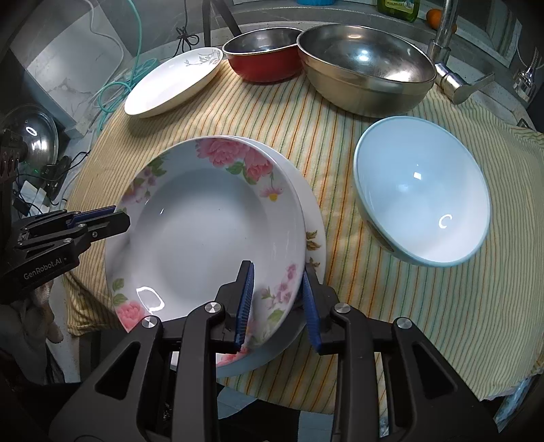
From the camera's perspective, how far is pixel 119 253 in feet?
0.487

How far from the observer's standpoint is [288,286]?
0.110 meters

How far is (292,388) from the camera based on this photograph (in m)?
0.122

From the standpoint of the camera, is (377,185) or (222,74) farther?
(222,74)

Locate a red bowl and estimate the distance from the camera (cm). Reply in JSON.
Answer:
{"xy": [263, 56], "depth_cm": 17.7}

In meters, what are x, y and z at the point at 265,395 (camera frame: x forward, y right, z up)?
(0.121, -0.006, -0.143)

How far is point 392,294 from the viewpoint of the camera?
13.4 centimetres

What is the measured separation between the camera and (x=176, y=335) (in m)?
0.064

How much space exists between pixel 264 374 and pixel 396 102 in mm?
245

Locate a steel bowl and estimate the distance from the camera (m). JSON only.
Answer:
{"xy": [367, 68], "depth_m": 0.182}

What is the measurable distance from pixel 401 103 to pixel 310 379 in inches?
9.36

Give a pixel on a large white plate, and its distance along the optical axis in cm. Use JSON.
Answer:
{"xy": [173, 81], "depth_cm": 28.4}

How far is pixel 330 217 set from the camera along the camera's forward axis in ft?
0.531

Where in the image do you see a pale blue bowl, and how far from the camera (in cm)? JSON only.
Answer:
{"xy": [422, 197], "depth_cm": 14.0}

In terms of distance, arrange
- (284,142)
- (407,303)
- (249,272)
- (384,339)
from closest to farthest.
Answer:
(384,339) → (249,272) → (407,303) → (284,142)

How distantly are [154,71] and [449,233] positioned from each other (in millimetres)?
475

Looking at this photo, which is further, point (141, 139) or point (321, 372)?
point (141, 139)

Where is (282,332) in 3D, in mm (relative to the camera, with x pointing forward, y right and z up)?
(110, 6, -69)

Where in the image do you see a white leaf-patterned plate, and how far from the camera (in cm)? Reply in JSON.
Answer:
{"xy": [314, 234], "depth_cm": 13.4}

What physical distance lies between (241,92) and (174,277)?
0.226m

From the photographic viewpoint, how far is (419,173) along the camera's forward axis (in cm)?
13.8

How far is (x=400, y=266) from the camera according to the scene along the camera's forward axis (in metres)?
0.140

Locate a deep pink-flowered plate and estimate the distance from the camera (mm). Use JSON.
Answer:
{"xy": [207, 234], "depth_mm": 161}
